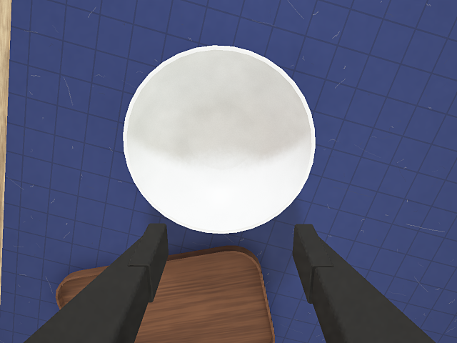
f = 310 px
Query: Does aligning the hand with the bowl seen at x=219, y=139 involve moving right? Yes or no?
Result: No.
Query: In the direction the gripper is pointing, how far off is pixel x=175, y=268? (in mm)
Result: Around 145 mm to go.
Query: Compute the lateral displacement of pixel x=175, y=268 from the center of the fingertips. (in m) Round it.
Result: 0.06 m to the left, more or less.
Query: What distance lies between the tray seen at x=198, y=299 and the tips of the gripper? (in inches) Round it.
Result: That's about 9 in.
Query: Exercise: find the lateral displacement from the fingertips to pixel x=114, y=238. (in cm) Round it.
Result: That's 13 cm to the left.
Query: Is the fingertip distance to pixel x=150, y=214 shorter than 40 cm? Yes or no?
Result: Yes.
